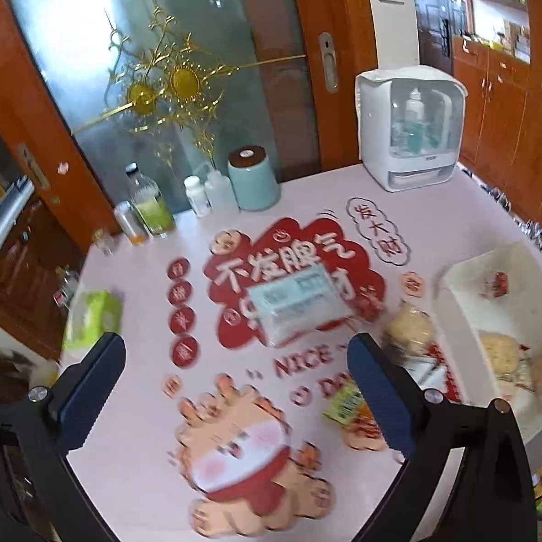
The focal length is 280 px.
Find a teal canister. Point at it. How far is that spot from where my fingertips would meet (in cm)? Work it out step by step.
Where the fingertips would meet: pixel (232, 331), depth ≈ 13.1 cm
Teal canister: pixel (256, 188), depth ≈ 62.9 cm
Ahead = object depth − fingertip depth = 62.9 − 13.1 = 49.8 cm
Right of the fingertips ≈ 5.4 cm
Down from the fingertips ≈ -19.4 cm
Total distance = √(ahead² + right² + down²) = √(49.8² + 5.4² + (-19.4)²) = 53.7 cm
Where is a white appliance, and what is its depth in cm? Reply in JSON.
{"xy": [411, 112], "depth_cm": 47.8}
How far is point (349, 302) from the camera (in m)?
0.459
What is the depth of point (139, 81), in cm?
52.0
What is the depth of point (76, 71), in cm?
46.0
